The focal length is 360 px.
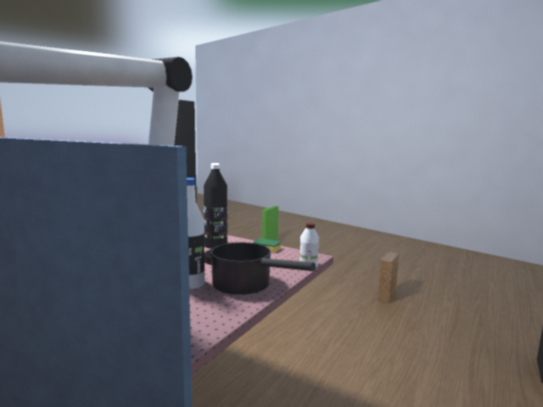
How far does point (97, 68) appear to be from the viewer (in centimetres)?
65.6

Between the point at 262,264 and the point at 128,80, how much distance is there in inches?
21.31

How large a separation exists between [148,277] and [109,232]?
125 millimetres

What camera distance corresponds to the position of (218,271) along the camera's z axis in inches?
38.74

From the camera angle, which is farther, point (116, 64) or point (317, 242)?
point (317, 242)

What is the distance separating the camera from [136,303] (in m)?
0.695

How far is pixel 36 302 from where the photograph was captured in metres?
0.899

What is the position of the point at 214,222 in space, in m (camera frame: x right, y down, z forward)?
(-0.209, 0.070, 1.329)

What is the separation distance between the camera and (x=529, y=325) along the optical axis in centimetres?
217.6

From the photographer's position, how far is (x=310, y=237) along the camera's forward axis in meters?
1.156

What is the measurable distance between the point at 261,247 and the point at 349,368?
100.3 centimetres

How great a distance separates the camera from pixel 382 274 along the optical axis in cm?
240.9

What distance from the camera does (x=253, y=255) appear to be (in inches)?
44.05

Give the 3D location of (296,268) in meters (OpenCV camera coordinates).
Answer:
(0.061, 0.159, 0.894)

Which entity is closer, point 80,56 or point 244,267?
point 80,56

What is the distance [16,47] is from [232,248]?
0.730 metres

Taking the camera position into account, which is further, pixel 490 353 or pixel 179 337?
pixel 490 353
